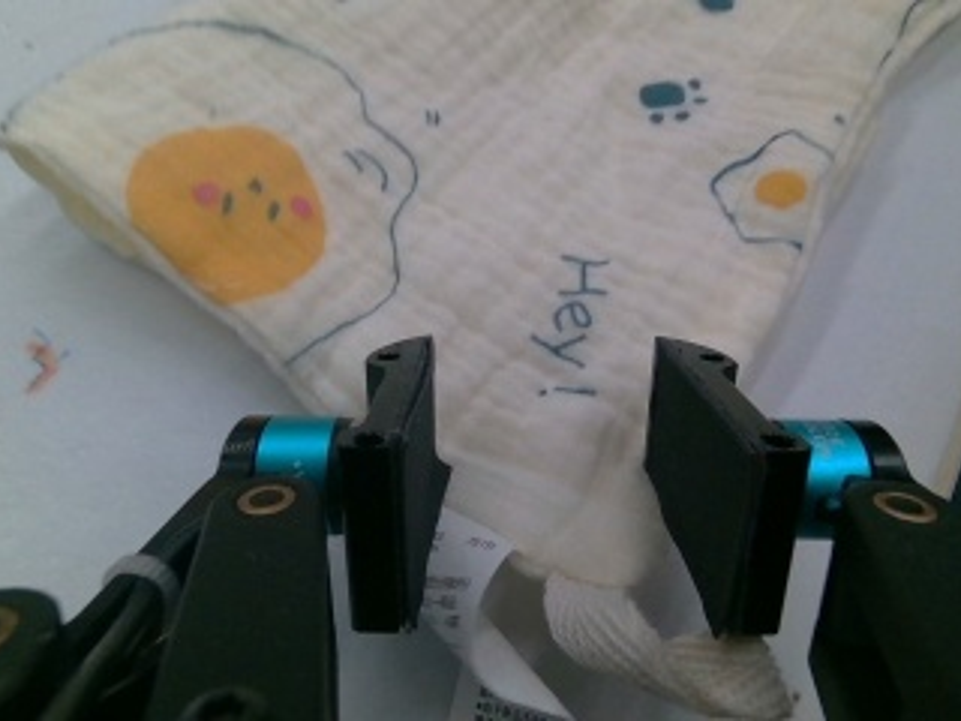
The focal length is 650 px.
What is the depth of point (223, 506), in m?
0.066
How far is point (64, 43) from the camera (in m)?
0.162
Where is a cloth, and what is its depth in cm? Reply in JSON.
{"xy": [521, 178], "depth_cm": 14.4}
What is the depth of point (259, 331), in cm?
10.9
